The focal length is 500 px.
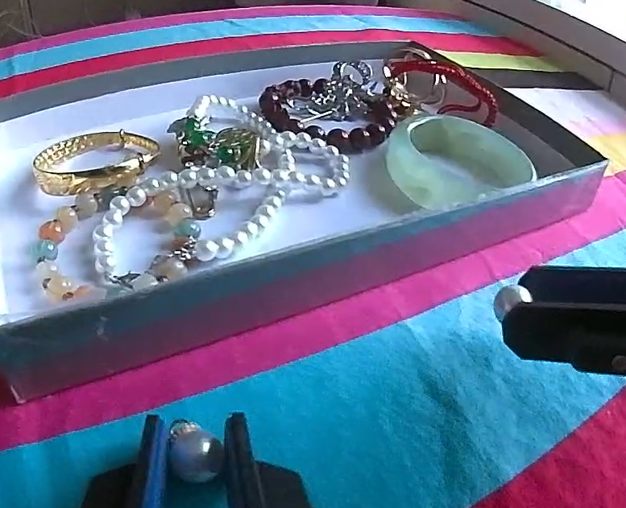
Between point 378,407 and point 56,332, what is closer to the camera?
point 56,332

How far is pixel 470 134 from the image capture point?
257 millimetres

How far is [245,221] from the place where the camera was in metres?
0.198

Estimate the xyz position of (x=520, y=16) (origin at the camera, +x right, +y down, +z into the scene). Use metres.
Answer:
(0.290, -0.315, 0.570)

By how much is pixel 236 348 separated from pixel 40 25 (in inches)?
42.40

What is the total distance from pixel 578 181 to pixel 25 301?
0.247 m

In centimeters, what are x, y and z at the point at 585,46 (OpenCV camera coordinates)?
(34.3, -25.4, 50.2)

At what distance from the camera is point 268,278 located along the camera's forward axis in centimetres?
14.1

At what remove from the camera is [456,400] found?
149 mm

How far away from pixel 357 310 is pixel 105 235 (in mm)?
98

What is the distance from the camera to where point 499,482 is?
0.129m

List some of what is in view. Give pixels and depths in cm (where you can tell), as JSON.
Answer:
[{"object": "grey pearl earring", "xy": [196, 459], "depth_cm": 11.4}, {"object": "striped bedspread", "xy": [360, 425], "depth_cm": 13.8}, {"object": "grey shallow box", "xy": [279, 312], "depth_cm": 15.7}, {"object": "white pearl earring", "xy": [507, 298], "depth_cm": 15.0}, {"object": "red cord bracelet", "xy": [449, 91]}, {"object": "gold bangle", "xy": [96, 161]}]

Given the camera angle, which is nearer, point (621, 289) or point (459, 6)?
point (621, 289)

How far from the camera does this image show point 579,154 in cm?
25.4

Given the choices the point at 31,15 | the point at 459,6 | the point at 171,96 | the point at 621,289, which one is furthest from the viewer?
the point at 31,15

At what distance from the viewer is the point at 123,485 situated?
0.281 feet

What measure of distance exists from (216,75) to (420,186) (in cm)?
13.8

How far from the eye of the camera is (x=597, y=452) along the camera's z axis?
0.460 ft
